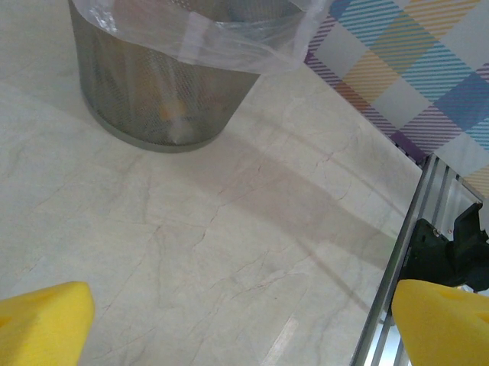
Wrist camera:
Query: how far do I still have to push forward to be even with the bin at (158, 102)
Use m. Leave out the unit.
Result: 0.249
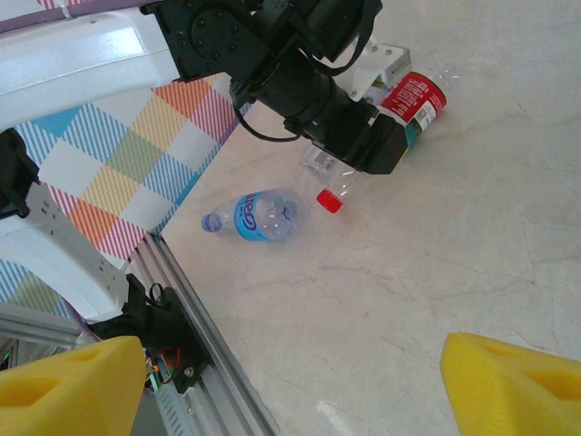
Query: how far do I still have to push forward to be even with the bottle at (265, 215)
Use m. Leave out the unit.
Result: 0.361
